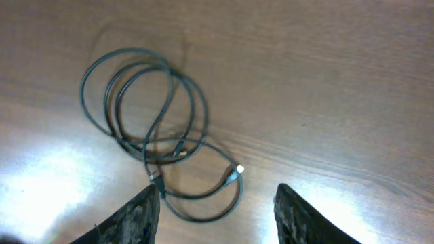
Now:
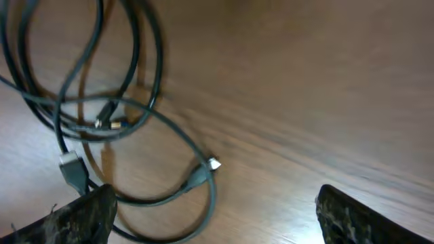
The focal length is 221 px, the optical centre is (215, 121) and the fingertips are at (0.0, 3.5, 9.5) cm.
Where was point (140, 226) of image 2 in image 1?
[195, 212]
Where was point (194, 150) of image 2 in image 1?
[229, 161]
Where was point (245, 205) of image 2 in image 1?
[258, 189]
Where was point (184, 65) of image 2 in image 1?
[220, 117]
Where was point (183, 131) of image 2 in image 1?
[222, 152]
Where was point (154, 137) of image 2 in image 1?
[204, 157]
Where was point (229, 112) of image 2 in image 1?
[246, 140]
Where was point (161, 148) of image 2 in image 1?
[209, 164]
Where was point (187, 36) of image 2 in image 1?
[221, 102]
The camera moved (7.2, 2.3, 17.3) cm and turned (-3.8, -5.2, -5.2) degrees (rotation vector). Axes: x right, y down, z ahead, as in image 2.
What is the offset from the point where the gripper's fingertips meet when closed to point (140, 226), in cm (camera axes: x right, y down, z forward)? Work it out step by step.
Same point in image 1: (195, 212)
Lens distortion: small
Without the rotation = (195, 212) rotated by (3.8, 5.2, 5.2) degrees = (208, 194)
Parallax in x = 208 - 140 = 68 px
Pixels from centre = 208 - 215 = -7 px
Depth = (focal length * move right - pixels from centre * move ahead) / parallax = (221 * 7.2 - (-7) * 17.3) / 68 = (1591.2 - (-121.1)) / 68 = 1712.3 / 68 = 25.2 cm
Right of the camera ≈ -8.5 cm
Down from the camera ≈ 12.1 cm
Offset = (right, down, depth) - fingertips = (-8.5, 12.1, 25.2) - (0.0, 3.5, 9.5) = (-8.5, 8.6, 15.7) cm
Is that point where the fingertips would close? no
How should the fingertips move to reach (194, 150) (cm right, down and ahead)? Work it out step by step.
Same point in image 1: (229, 161)
Lens distortion: small
Without the rotation = (229, 161) rotated by (3.8, 5.2, 5.2) degrees = (246, 148)
Parallax in x = 246 - 194 = 52 px
Pixels from centre = 246 - 215 = 31 px
Depth = (focal length * move right - pixels from centre * move ahead) / parallax = (221 * 7.2 - 31 * 17.3) / 52 = (1591.2 - 536.3) / 52 = 1054.9 / 52 = 20.3 cm
Right of the camera = (x - centre x) * depth / focal length = (194 - 215) * 20.3 / 221 = -1.9 cm
Down from the camera = (y - centre y) * depth / focal length = (150 - 121) * 20.3 / 221 = 2.7 cm
Offset = (right, down, depth) - fingertips = (-1.9, 2.7, 20.3) - (0.0, 3.5, 9.5) = (-1.9, -0.8, 10.8) cm
Is that point where the fingertips would close? no
